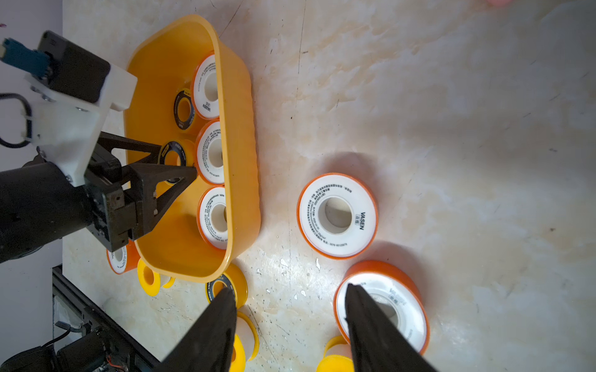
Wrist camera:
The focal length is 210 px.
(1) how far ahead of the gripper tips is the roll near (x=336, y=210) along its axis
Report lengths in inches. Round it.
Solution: The along-axis distance from the fingertips to the roll near (x=336, y=210) works out to 4 inches.
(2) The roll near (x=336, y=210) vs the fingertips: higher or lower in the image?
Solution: The roll near (x=336, y=210) is higher in the image.
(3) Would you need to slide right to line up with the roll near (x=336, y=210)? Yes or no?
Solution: yes
